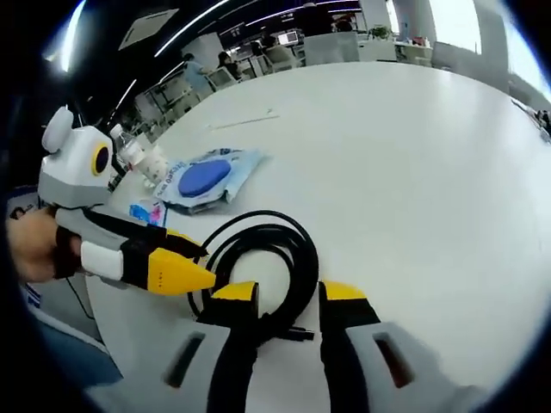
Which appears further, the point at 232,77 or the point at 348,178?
the point at 232,77

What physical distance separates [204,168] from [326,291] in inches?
10.45

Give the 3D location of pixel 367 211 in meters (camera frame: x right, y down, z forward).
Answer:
(0.077, 0.009, 0.157)

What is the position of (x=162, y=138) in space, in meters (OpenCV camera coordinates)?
(-0.562, -0.288, 0.665)

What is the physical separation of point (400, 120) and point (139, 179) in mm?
685

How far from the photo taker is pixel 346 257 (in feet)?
0.449

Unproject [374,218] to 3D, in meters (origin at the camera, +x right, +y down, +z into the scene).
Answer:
(0.081, 0.016, 0.149)

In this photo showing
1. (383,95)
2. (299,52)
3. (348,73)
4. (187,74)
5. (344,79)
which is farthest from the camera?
(187,74)

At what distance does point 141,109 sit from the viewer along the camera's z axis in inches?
137.53

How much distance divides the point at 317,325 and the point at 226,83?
122.77 inches

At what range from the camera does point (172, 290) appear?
95 mm

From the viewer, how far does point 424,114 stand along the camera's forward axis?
225mm

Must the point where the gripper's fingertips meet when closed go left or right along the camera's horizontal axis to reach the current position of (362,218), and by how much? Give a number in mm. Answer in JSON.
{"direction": "right", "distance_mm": 60}

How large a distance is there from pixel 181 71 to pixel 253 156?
5.911 m

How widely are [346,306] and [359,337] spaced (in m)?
0.024

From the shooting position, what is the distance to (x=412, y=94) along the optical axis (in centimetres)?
28.2

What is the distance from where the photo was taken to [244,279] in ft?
0.497

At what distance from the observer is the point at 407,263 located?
0.114 meters

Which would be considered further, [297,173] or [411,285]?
[297,173]

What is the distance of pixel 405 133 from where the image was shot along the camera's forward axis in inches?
8.12

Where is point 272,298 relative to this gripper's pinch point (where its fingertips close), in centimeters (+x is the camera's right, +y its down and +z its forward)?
(-2.1, 2.4, 0.6)

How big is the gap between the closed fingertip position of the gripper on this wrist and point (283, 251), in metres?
0.034

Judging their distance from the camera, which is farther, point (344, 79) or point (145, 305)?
point (344, 79)

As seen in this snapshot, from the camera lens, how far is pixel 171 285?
96mm

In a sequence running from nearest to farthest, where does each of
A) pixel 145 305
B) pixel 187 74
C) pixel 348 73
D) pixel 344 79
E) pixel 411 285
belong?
pixel 411 285
pixel 145 305
pixel 344 79
pixel 348 73
pixel 187 74

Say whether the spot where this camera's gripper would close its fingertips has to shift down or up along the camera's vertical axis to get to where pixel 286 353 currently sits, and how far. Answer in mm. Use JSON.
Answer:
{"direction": "down", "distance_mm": 58}

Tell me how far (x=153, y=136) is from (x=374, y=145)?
5.282m
